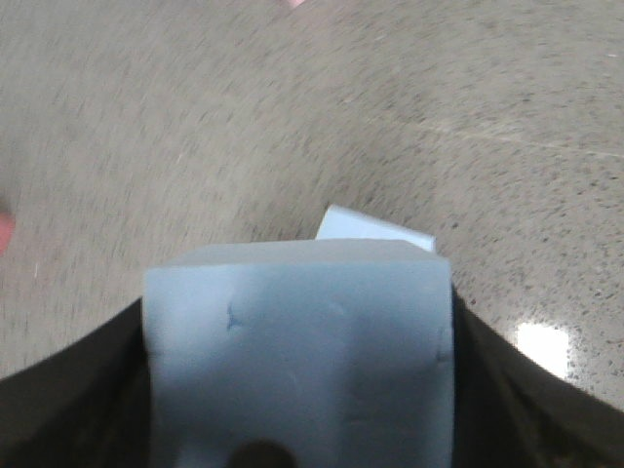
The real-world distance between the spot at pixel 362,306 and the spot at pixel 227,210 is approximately 0.263 m.
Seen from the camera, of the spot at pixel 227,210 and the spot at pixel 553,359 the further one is the spot at pixel 227,210.
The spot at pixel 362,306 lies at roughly 0.088 m from the camera.
